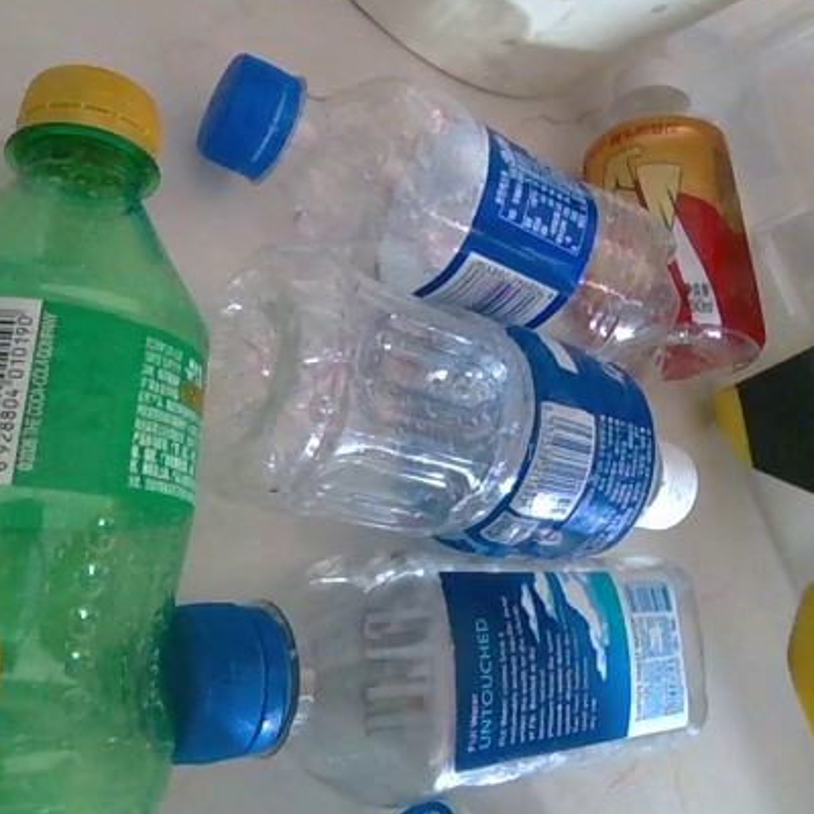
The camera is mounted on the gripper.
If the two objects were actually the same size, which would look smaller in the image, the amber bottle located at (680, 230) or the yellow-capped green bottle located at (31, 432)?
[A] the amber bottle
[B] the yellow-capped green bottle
A
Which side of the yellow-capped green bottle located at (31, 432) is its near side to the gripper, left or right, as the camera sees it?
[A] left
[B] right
B
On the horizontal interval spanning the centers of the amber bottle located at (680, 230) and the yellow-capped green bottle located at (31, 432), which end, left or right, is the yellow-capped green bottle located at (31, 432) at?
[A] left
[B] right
A
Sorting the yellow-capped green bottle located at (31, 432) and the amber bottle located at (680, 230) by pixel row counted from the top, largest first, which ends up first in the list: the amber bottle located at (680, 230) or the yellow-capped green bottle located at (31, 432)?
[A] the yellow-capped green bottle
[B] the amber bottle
A
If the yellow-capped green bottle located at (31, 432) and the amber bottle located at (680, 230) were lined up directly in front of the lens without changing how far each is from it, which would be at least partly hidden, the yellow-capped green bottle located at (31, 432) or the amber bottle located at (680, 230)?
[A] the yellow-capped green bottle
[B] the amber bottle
B
